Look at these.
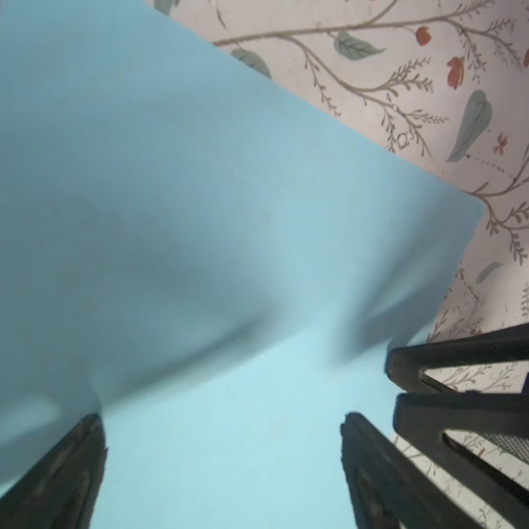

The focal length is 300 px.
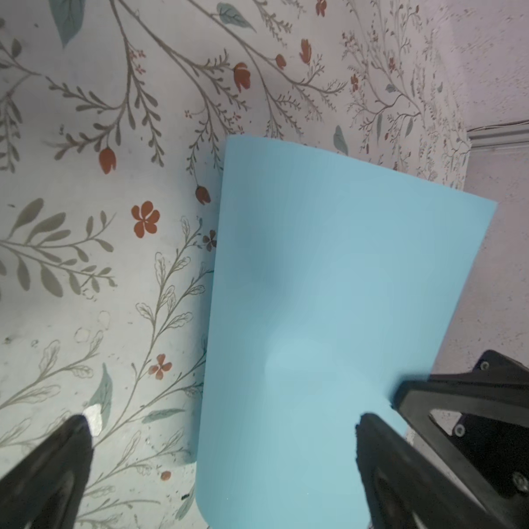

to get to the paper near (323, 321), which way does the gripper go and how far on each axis 1.7 inches right, 0.3 inches up and 1.7 inches forward
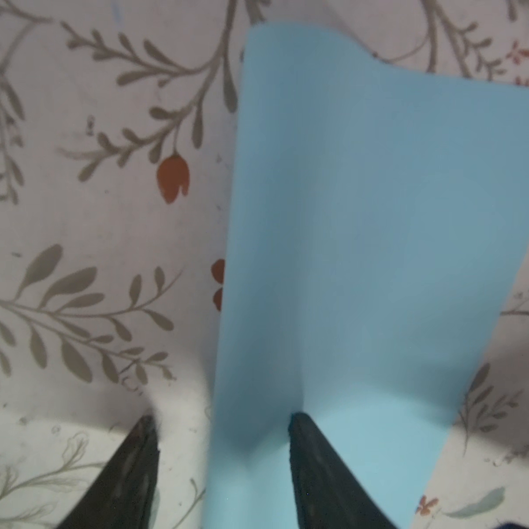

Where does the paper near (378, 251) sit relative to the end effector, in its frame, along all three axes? 1.7 inches right, 2.1 inches up and 0.6 inches forward
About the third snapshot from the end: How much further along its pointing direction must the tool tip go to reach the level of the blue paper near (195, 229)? roughly 1.1 inches
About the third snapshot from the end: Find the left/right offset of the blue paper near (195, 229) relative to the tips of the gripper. 0.4 inches left
